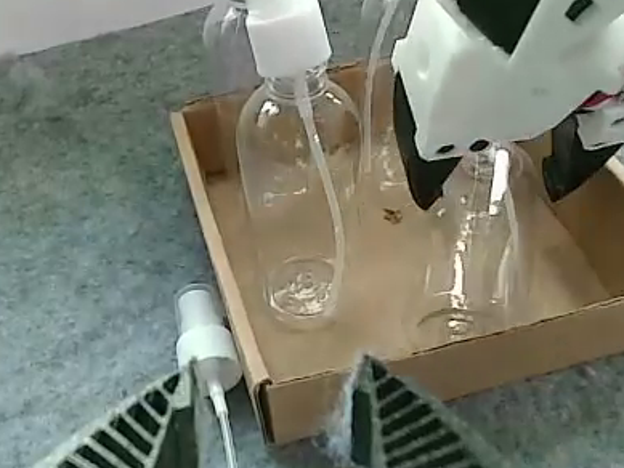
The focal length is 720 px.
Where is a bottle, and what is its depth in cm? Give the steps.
Location: (297, 133)
Endpoints: (239, 119), (358, 120)
Size in the image = sqrt((358 - 239)^2 + (120 - 119)^2) = 119 px
Actual size ≈ 3.8 cm
Depth = focal length * actual size / size in the image = 720 * 3.8 / 119 = 23.0 cm
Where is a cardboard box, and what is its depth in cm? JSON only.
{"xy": [618, 271], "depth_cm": 26.7}
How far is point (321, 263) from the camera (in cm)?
26.5
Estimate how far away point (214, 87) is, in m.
0.288
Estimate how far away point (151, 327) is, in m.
0.292
